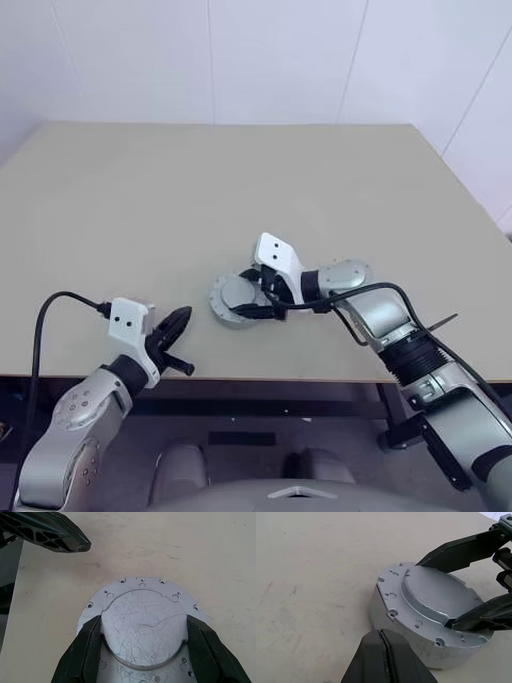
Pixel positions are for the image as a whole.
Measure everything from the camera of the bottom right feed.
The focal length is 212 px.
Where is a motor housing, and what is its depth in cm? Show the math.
Position in the image: (428, 624)
Edge pixels: (379, 576), (478, 648)
Apparent size = sqrt((478 - 379)**2 + (648 - 576)**2) = 122 px
Physical size ~ 8.5 cm
Depth = focal length * physical size / apparent size = 212 * 8.5 / 122 = 14.8 cm
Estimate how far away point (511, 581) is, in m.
0.17
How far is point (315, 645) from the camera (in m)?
0.15
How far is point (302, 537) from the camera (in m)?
0.25
